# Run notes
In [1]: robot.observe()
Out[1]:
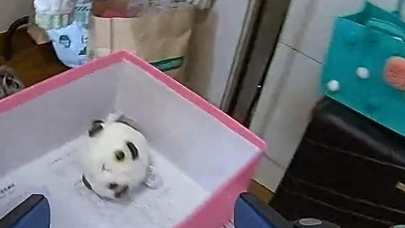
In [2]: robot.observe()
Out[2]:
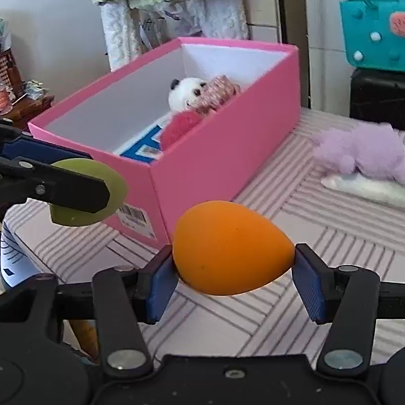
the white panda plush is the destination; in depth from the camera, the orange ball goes farther
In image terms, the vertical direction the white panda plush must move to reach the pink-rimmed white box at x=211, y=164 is down.
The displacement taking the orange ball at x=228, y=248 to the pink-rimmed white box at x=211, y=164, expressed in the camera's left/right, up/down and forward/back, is 18 mm left, 34 mm up and 212 mm forward.
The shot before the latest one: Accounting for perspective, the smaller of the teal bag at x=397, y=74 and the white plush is the white plush.
